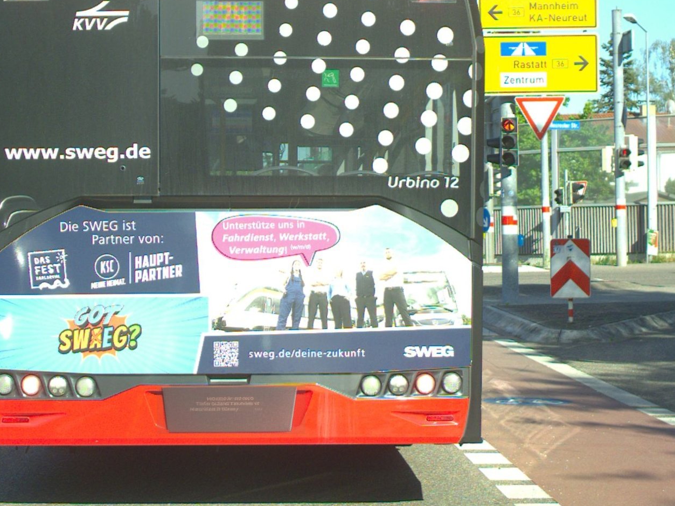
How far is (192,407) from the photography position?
912 centimetres

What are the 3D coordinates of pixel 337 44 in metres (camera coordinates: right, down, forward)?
(0.00, -1.01, 9.03)

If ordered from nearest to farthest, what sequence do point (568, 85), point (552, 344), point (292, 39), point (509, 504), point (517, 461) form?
1. point (292, 39)
2. point (509, 504)
3. point (517, 461)
4. point (552, 344)
5. point (568, 85)

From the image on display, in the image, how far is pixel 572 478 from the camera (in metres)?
11.0

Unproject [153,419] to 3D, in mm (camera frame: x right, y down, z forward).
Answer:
(-903, 813, 9058)

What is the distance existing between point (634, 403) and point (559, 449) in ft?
11.1

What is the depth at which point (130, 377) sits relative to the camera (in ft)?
29.6

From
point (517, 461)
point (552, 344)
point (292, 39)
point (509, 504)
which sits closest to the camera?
point (292, 39)

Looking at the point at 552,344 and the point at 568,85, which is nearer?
the point at 552,344

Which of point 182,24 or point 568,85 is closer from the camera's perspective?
point 182,24

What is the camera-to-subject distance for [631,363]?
19.9m

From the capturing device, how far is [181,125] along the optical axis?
898 centimetres

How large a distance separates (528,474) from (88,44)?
4.01m

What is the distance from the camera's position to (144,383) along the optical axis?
9.07 m

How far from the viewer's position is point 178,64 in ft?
29.5

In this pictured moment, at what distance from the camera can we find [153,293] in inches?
356

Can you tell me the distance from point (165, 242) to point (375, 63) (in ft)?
4.45

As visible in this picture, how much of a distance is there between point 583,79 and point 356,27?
22.2m

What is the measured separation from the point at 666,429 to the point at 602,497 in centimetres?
362

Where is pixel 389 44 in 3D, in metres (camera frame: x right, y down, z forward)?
(0.26, -1.02, 9.11)

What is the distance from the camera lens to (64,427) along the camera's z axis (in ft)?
29.8

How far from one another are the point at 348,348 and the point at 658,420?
5.77 meters

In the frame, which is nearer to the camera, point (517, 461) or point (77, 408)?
point (77, 408)
